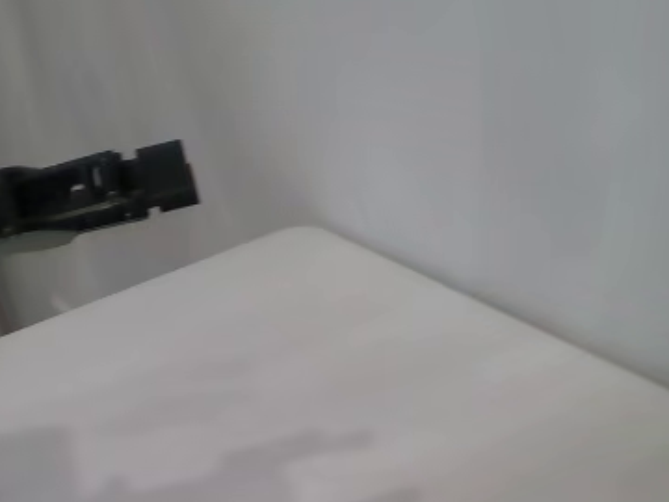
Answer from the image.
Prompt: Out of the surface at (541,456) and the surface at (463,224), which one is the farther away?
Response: The surface at (463,224).

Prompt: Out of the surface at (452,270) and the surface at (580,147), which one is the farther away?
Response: The surface at (452,270).

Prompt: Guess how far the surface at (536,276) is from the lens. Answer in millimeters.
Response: ~631 mm.

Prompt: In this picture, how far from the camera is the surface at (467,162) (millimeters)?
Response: ~644 mm.

